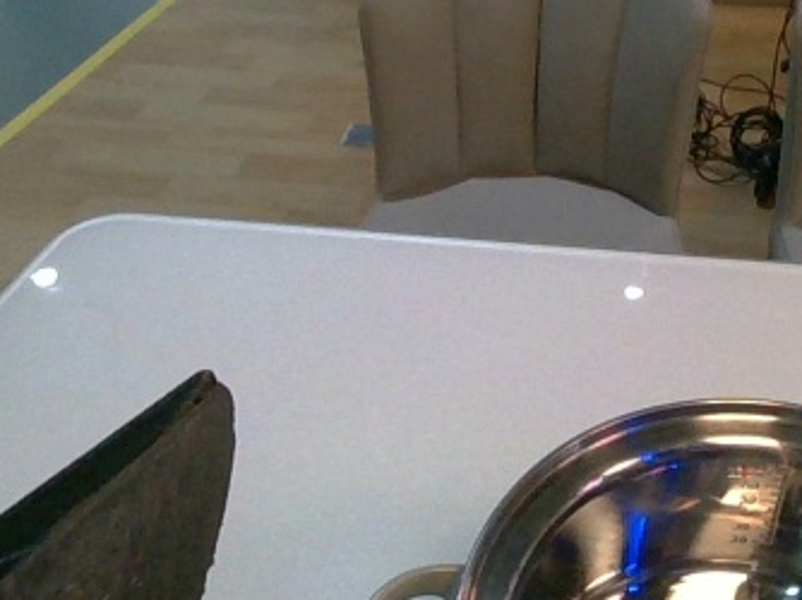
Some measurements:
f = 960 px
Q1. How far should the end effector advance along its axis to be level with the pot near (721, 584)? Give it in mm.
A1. I'd say 203 millimetres.

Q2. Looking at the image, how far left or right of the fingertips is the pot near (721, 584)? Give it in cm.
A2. Looks like 7.3 centimetres to the right.

